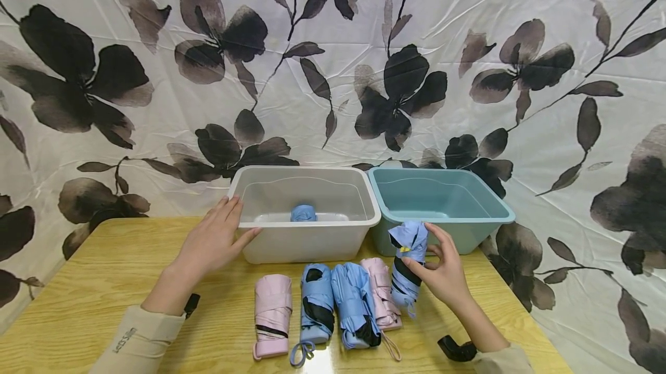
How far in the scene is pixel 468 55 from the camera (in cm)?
54.0

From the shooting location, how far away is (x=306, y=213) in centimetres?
66.8

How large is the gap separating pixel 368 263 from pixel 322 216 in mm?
236

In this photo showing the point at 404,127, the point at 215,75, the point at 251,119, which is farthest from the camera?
the point at 404,127

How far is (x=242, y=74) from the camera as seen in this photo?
19.67 inches

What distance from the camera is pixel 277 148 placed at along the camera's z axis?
0.616 m

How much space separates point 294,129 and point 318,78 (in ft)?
0.449

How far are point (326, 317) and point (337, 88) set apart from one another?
1.678ft

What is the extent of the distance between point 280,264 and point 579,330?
0.610 metres

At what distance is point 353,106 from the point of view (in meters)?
0.574

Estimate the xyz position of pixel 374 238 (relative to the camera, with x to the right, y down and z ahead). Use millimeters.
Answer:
(87, 156, 674)

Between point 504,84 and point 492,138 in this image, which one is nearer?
point 504,84

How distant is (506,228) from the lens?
2.055 ft

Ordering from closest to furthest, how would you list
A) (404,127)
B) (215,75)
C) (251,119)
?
(215,75), (251,119), (404,127)

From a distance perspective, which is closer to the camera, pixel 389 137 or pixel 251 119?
pixel 251 119

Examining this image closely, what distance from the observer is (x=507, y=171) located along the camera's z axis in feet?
2.023

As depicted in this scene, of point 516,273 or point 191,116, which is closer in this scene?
point 191,116

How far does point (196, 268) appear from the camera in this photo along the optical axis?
0.379m

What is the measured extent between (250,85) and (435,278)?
536mm

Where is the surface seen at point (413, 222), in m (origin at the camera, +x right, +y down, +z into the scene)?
(0.131, 0.075, 0.465)

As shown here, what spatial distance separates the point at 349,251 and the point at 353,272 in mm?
82

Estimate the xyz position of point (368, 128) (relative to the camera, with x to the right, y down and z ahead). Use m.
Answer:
(0.067, -0.158, 0.626)

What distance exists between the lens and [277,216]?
2.342 feet
